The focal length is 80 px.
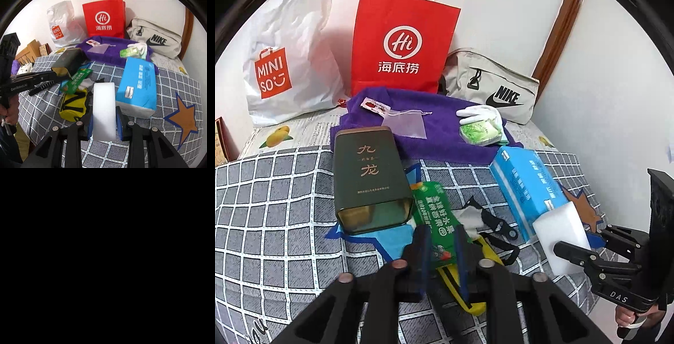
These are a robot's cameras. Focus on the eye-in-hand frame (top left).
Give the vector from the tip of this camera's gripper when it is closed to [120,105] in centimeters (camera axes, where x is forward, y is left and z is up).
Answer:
(2.3, -3.0, 0.1)

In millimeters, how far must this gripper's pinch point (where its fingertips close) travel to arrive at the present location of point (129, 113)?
70

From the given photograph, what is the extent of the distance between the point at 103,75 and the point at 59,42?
43.2 cm

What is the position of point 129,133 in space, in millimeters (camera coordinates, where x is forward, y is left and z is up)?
(65, -23, -44)

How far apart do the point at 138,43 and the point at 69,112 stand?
0.397m

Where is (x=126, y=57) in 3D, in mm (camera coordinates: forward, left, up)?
(274, -78, 114)

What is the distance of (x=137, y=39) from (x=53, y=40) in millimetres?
545

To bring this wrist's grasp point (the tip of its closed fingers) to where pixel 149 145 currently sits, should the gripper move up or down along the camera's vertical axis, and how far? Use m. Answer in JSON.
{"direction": "down", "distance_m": 0.017}

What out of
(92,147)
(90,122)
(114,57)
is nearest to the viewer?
(90,122)

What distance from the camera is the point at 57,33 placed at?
0.335 metres

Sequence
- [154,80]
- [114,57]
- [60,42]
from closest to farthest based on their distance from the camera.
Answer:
[154,80]
[114,57]
[60,42]

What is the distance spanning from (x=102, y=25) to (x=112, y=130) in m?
0.485

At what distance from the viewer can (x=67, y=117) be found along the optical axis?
166mm

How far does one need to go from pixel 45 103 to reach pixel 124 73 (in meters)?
0.261

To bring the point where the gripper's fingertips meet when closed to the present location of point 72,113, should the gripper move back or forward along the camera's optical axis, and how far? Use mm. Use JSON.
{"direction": "forward", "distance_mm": 31}

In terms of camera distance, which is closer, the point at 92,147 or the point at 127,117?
the point at 127,117

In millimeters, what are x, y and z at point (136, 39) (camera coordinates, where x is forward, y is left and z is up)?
(347, -170, 258)

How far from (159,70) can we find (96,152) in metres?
0.331

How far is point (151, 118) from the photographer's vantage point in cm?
16.0

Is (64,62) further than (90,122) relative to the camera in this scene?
Yes

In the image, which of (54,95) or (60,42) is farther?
(60,42)

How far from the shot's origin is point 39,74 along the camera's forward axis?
0.120 m

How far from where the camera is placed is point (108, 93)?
0.100m

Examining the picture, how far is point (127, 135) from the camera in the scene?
6.2 centimetres

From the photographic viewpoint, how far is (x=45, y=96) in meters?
0.221

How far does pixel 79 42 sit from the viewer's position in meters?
0.436

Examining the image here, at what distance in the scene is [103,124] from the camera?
86mm
